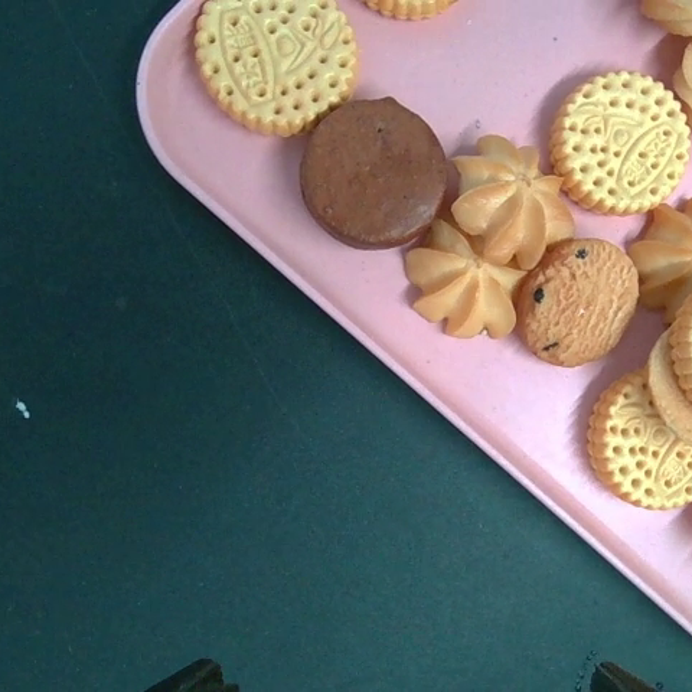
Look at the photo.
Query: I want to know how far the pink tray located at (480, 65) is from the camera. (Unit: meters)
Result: ~0.206 m
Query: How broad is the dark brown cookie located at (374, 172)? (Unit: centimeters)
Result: ~4.4 cm
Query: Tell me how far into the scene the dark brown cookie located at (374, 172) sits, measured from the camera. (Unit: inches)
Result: ~7.3 in
